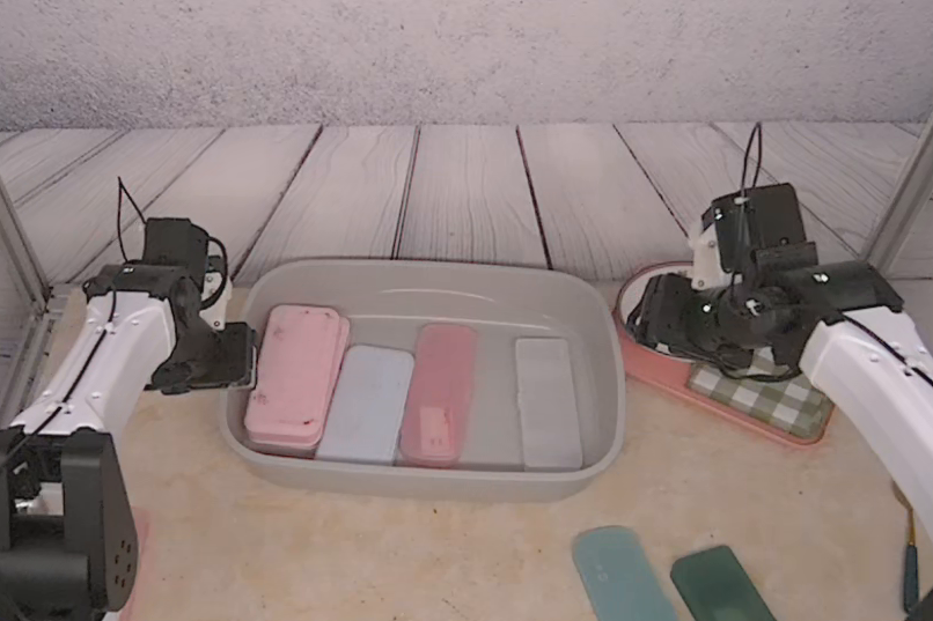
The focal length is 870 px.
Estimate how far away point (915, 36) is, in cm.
98.7
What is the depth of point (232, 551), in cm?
97.4
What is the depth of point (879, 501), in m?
1.012
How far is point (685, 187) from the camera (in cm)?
115.5
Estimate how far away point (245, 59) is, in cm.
101.0
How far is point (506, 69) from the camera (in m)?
1.025
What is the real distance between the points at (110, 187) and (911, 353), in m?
0.949
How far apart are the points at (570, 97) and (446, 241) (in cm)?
26.2
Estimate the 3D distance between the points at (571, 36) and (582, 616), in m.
0.641
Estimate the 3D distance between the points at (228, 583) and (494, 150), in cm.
61.1
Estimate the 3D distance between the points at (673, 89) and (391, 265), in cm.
44.1
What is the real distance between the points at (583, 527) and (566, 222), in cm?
42.5
